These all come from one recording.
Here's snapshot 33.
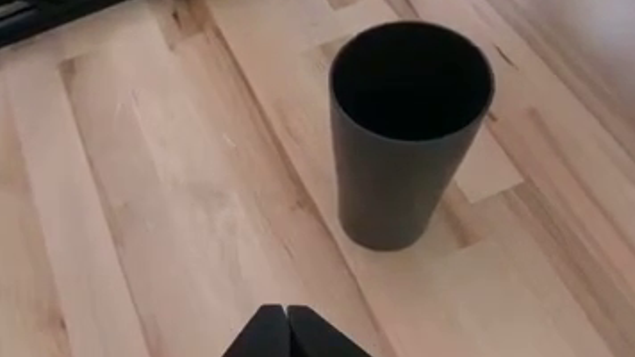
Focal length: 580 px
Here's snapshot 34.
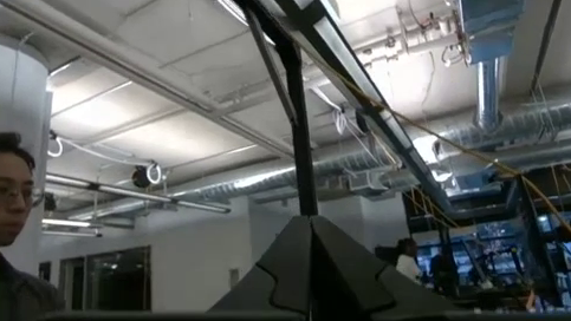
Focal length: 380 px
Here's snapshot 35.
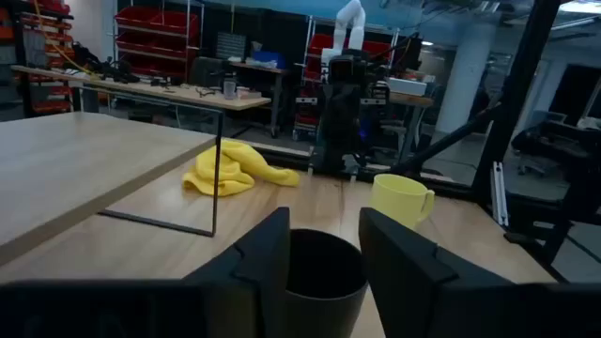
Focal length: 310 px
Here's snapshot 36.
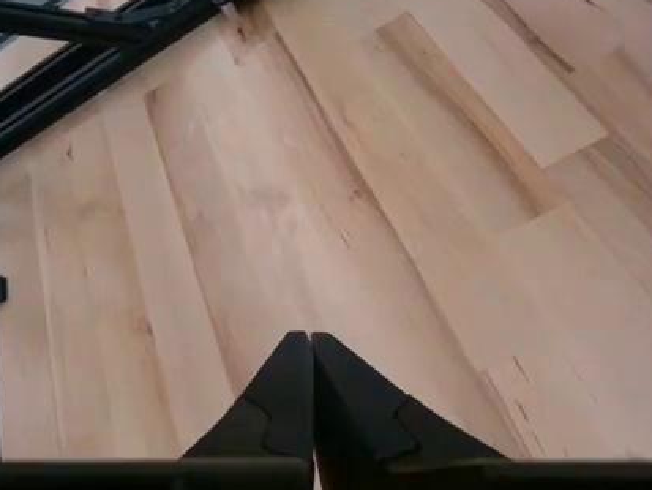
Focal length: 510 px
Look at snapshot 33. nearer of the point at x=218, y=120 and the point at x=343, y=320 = point at x=343, y=320
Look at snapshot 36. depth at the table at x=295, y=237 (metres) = 0.36
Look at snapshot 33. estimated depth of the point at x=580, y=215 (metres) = 0.40
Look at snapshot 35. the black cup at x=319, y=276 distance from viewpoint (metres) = 0.24
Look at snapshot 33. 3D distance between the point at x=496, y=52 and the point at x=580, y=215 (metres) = 0.15
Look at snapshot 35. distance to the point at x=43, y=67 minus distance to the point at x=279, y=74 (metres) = -1.77
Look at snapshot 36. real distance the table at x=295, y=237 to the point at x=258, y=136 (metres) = 0.10
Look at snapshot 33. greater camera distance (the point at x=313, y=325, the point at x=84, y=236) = point at x=84, y=236
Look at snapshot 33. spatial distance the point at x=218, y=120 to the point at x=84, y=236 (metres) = 0.13
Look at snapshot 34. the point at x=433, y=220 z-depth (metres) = 6.29
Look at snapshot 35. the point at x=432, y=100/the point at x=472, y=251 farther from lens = point at x=432, y=100
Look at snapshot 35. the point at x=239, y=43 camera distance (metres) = 4.45
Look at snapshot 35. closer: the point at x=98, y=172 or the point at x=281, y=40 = point at x=98, y=172
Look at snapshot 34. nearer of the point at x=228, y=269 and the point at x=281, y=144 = point at x=281, y=144
